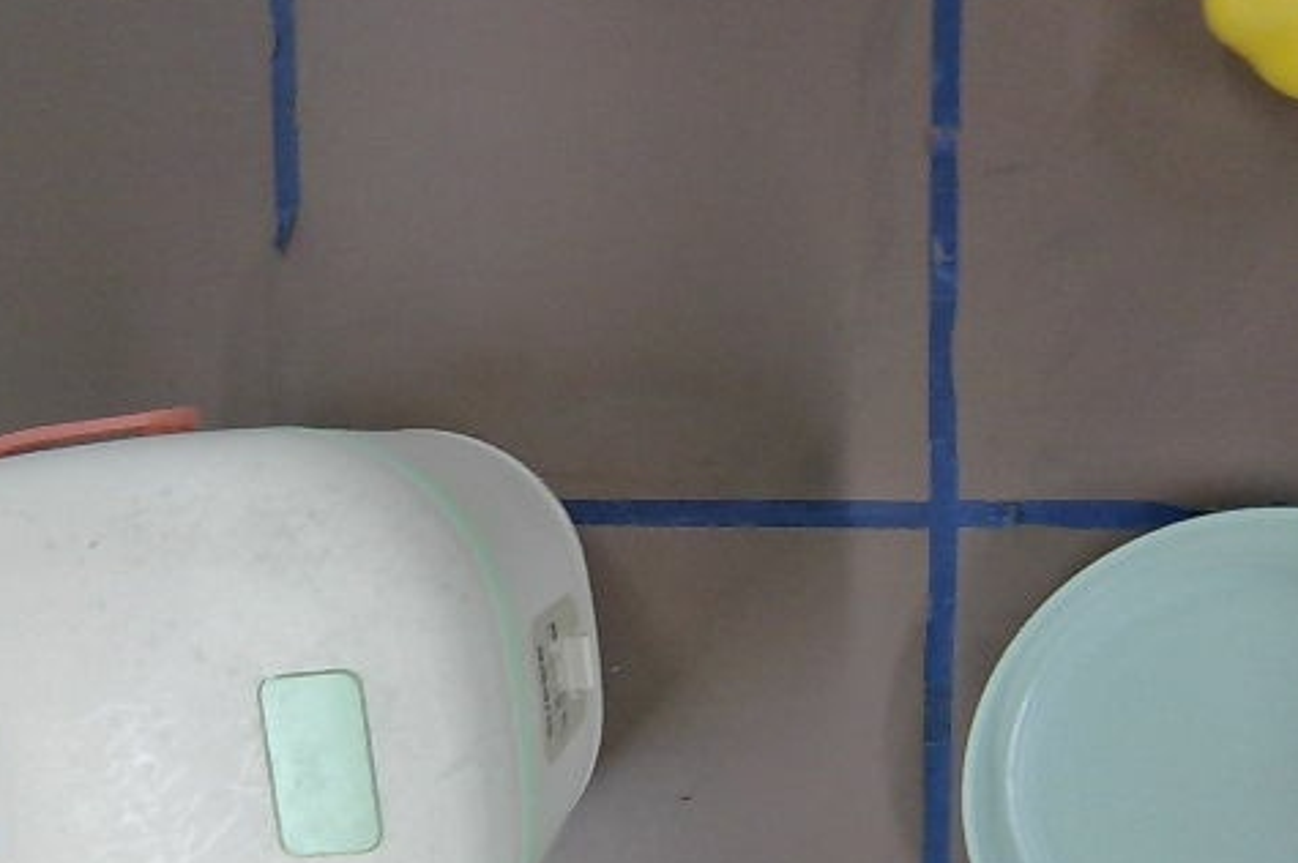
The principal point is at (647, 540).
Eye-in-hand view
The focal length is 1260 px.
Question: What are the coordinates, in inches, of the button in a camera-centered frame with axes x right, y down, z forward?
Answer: (-3.2, 1.6, 12.0)

